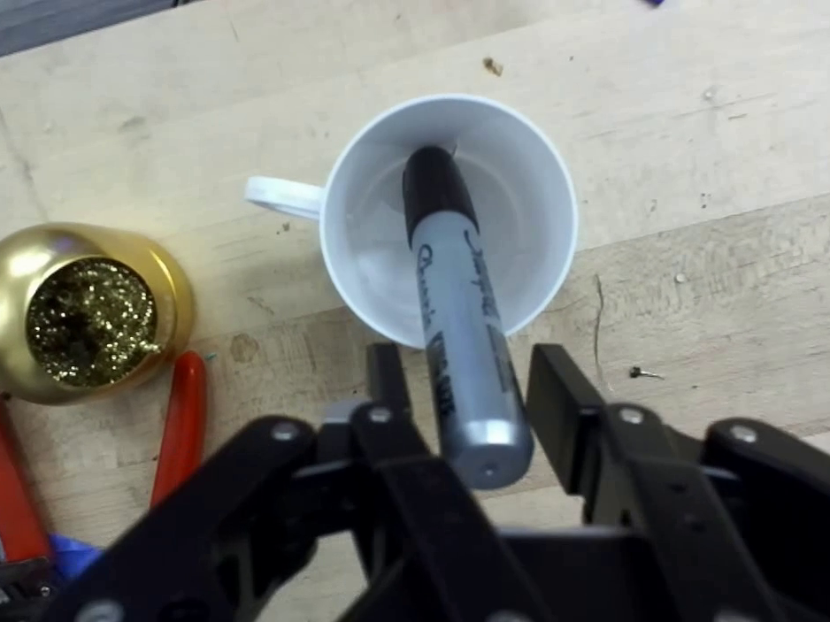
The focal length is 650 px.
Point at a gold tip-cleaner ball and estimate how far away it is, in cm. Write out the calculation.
Location: (76, 310)
Endpoints: (59, 223), (96, 397)
Apparent size = sqrt((96 - 59)**2 + (397 - 223)**2) = 178 px
Physical size ~ 6.2 cm
Depth = focal length * physical size / apparent size = 650 * 6.2 / 178 = 22.6 cm
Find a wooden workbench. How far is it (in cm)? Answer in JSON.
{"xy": [718, 292], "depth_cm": 25.8}
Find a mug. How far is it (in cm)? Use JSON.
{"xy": [359, 257], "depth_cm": 20.4}
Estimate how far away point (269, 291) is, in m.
0.273
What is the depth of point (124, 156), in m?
0.274
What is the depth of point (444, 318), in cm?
16.6
